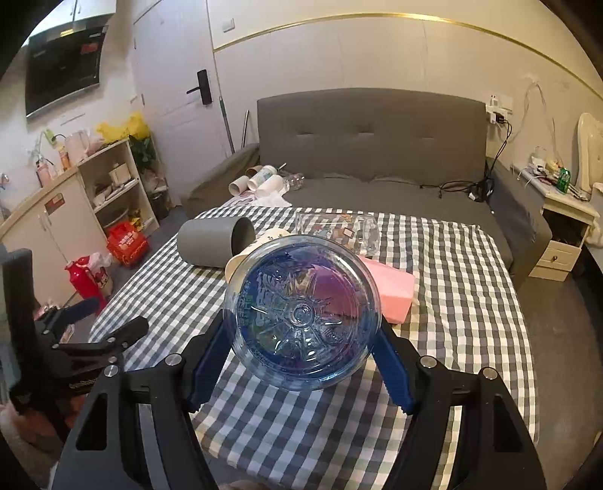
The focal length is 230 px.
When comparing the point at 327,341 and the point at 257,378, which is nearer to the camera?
the point at 327,341

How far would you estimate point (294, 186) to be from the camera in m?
0.988

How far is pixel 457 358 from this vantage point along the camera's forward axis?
16.7cm

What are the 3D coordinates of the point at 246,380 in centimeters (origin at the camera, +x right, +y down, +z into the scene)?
(-5.1, 11.6, 18.5)

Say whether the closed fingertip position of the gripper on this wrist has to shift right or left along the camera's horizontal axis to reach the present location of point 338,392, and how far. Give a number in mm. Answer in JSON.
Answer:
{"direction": "right", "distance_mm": 29}

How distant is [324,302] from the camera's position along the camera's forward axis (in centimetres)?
9.9

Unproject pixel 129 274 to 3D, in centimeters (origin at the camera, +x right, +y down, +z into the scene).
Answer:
(-110.8, 13.7, 119.3)

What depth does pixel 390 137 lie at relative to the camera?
0.889 metres

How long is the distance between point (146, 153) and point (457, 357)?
2107 millimetres

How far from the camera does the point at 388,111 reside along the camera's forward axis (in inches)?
33.05

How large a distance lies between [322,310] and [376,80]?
1.170 meters

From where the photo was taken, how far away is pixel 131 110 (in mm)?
1382

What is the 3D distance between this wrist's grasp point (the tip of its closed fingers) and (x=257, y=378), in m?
0.104

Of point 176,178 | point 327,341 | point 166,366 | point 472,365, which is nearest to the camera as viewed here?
point 166,366

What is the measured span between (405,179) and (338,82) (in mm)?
581

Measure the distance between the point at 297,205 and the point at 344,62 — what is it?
2.515 ft

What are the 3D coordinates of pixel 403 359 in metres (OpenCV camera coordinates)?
(0.037, 0.038, 0.072)

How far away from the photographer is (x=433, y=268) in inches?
10.38

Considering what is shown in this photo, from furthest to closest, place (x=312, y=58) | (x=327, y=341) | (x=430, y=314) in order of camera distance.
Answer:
(x=312, y=58), (x=430, y=314), (x=327, y=341)

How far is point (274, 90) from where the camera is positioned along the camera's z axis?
103.4cm

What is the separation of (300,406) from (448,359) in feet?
0.450

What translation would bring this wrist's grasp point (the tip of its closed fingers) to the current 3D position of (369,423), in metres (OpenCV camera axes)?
(0.052, 0.097, 0.012)

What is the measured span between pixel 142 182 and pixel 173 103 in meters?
0.731

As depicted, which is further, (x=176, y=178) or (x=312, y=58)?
(x=176, y=178)

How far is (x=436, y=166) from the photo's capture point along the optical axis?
858mm

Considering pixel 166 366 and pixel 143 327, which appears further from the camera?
pixel 143 327

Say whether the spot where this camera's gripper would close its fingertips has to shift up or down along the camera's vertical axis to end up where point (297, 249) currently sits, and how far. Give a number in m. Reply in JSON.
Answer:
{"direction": "up", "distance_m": 0.038}
